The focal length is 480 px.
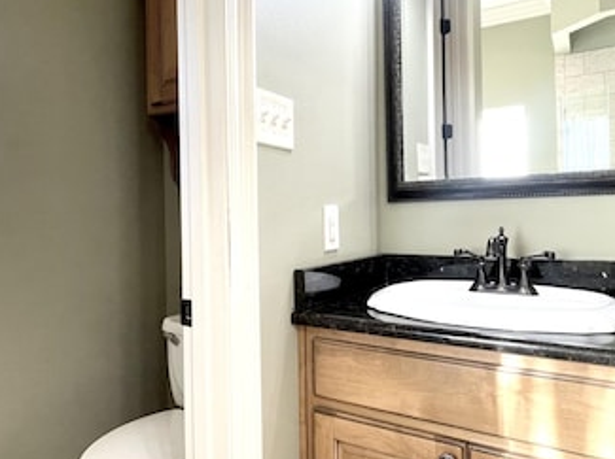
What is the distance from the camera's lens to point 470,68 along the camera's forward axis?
1.49 meters

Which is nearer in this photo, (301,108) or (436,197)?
(301,108)

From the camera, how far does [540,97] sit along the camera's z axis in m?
1.39

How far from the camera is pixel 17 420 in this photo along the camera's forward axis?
160 cm

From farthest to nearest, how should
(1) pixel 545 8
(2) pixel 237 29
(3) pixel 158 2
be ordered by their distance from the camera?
(3) pixel 158 2
(1) pixel 545 8
(2) pixel 237 29

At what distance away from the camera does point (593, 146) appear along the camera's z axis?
4.37 ft

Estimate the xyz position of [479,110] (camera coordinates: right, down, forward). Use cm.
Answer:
(50, -36, 147)

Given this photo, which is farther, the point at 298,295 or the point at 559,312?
the point at 298,295

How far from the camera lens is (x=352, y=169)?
1.47 metres

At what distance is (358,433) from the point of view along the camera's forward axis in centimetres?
111

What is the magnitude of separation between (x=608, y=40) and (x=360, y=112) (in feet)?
2.15

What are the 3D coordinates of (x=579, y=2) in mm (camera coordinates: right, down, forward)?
(717, -612, 1340)

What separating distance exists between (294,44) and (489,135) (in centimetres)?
65

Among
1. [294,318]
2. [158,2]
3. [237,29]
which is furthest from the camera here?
[158,2]

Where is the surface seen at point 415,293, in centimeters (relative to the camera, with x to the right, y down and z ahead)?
(26, 16, 125)

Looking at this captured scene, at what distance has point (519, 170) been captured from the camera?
1.41m

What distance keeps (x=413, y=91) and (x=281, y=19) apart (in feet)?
1.95

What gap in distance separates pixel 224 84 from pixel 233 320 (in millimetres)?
485

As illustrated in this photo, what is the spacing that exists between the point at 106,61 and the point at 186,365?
4.69 ft

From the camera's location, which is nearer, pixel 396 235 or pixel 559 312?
pixel 559 312

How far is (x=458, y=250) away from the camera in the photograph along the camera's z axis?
136cm

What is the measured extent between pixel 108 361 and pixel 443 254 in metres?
1.37

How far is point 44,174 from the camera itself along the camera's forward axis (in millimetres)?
1673
